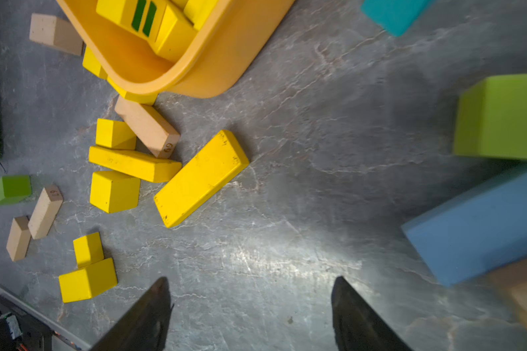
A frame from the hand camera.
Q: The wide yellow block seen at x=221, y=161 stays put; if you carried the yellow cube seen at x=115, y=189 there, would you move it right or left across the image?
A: right
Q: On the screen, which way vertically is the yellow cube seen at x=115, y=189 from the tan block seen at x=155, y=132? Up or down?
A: down
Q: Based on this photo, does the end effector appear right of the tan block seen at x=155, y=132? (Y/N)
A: Y
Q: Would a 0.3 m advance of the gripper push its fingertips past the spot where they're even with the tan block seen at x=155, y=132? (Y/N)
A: Y
